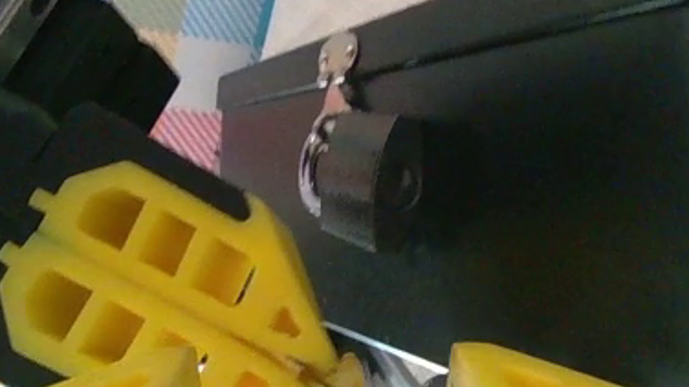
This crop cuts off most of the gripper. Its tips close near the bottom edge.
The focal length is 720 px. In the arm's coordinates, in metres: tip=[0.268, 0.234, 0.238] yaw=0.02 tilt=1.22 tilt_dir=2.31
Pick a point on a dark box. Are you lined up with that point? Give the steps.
Dark box: pixel (612, 145)
Spot straight below the gripper: (617, 373)
Error right in the image ~ 0.008 m
Error up in the image ~ 0.037 m
Image right, in the arm's axes = (cos(yaw), sin(yaw)) = (cos(0.02), sin(0.02)) = (1.000, 0.020)
Image up, in the arm's axes = (-sin(yaw), cos(yaw)) = (-0.020, 1.000)
Move = error right * image right + error up * image up = 0.008 * (1.000, 0.020) + 0.037 * (-0.020, 1.000) = (0.007, 0.037) m
New position = tip + move = (0.268, 0.234) + (0.007, 0.037) = (0.275, 0.271) m
Length of the move = sqrt(0.007**2 + 0.037**2) = 0.038 m
Lined up (within 0.02 m)? 0.038 >= 0.02, so no
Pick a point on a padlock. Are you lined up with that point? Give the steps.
Padlock: pixel (365, 182)
Spot straight below the gripper: (617, 373)
Error right in the image ~ -0.051 m
Error up in the image ~ 0.042 m
Image right, in the arm's axes = (cos(yaw), sin(yaw)) = (cos(0.02), sin(0.02)) = (1.000, 0.020)
Image up, in the arm's axes = (-sin(yaw), cos(yaw)) = (-0.020, 1.000)
Move = error right * image right + error up * image up = -0.051 * (1.000, 0.020) + 0.042 * (-0.020, 1.000) = (-0.052, 0.041) m
New position = tip + move = (0.268, 0.234) + (-0.052, 0.041) = (0.216, 0.275) m
Length of the move = sqrt((-0.052)**2 + 0.041**2) = 0.066 m
Lined up (within 0.02 m)? 0.066 >= 0.02, so no
